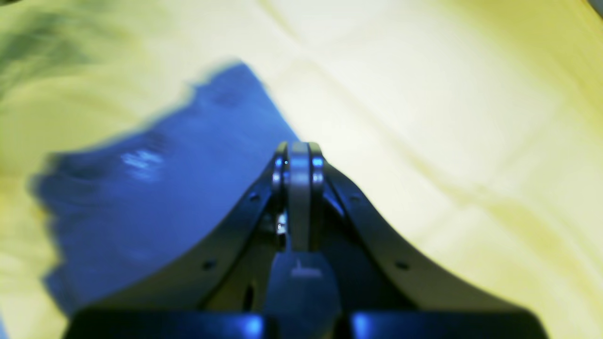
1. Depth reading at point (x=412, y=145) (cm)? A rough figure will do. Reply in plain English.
The camera is separated from point (x=412, y=145) by 25 centimeters.
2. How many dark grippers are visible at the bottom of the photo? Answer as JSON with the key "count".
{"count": 1}
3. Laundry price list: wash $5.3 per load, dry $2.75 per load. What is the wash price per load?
$5.3 per load
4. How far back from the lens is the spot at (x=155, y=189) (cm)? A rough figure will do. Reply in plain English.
Relative to the camera, the spot at (x=155, y=189) sits at a depth of 24 centimeters.
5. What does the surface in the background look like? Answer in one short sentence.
It is a blurry, pale yellow or cream surface.
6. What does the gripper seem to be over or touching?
Blue fabric-like item
